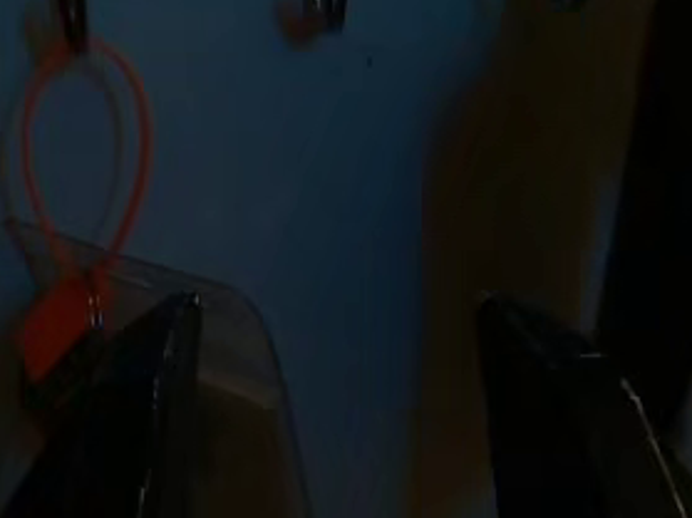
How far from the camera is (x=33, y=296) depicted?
177 mm

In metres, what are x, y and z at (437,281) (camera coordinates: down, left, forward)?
(0.004, -0.017, 0.194)

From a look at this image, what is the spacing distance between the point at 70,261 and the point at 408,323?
0.066 metres

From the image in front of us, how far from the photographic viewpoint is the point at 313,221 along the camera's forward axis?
18.4 centimetres

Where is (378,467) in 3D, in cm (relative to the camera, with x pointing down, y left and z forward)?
(4.2, -0.6, 20.6)

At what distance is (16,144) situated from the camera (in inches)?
6.56

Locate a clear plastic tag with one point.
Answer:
[212,484]

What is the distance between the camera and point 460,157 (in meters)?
0.185

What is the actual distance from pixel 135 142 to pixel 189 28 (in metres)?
0.022

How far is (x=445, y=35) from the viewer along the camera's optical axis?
175mm

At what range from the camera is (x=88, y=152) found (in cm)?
17.0

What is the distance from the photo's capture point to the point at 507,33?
177 mm

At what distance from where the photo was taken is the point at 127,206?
175mm
